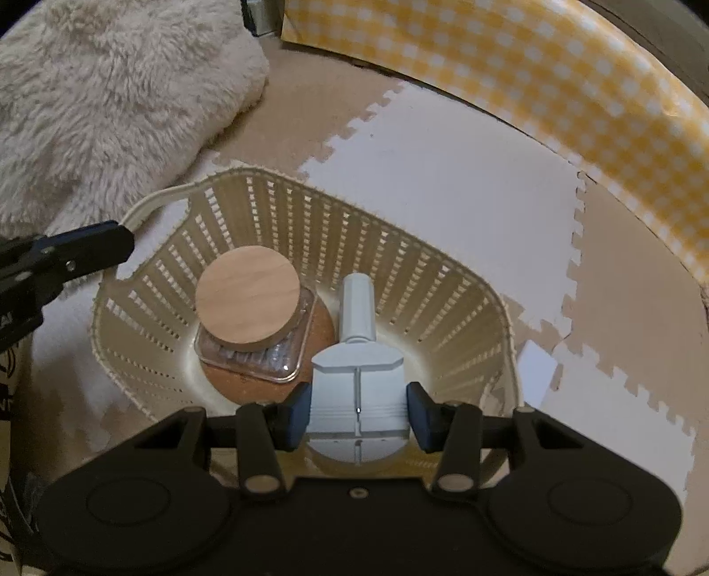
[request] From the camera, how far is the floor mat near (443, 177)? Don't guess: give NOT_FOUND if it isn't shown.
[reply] The camera sees the floor mat near (443, 177) at a depth of 31.7 centimeters.
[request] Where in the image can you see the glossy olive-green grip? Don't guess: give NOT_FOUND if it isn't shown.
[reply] NOT_FOUND
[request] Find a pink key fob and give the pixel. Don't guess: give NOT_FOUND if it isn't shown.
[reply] NOT_FOUND
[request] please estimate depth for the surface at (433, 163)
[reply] Along the camera's viewing axis, the surface at (433, 163) is 32.4 centimeters out.
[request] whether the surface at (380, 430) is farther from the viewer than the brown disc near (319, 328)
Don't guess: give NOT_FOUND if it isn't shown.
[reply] no
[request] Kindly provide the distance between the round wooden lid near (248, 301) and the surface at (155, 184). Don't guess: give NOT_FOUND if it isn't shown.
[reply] The real-world distance between the round wooden lid near (248, 301) and the surface at (155, 184) is approximately 15.1 centimeters.
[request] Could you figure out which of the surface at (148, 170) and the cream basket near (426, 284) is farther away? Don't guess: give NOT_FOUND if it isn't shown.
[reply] Of the surface at (148, 170) and the cream basket near (426, 284), the one farther from the camera is the surface at (148, 170).
